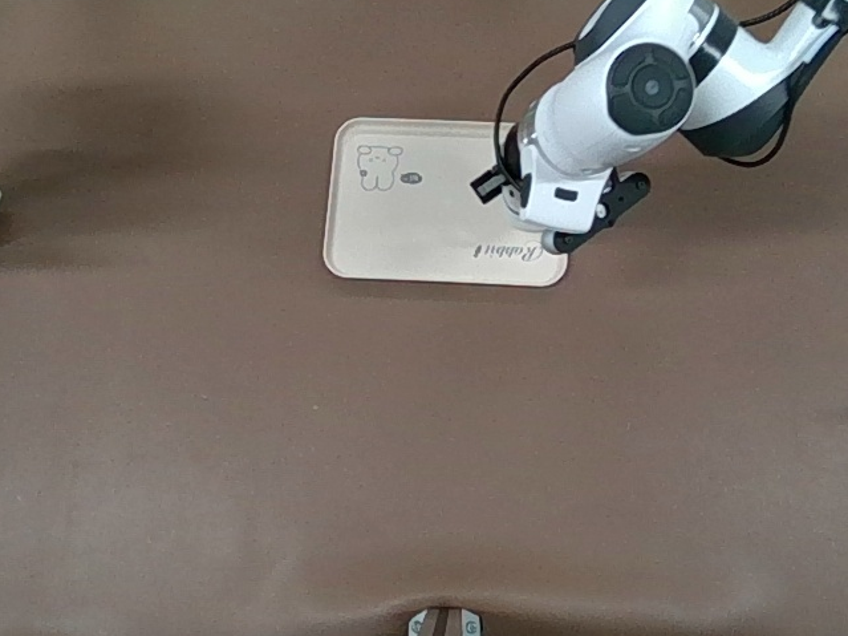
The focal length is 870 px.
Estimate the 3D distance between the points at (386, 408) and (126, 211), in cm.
42.5
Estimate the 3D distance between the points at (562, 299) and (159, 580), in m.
0.565
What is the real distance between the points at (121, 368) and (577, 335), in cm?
55.7
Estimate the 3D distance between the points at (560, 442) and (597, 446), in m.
0.043
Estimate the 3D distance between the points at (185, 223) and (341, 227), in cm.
20.4
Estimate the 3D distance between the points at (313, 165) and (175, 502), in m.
0.443
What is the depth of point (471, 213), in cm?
112.7
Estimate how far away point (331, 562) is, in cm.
98.1
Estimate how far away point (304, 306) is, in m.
1.085
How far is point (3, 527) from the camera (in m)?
1.004
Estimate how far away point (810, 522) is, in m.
0.985
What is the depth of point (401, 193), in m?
1.139
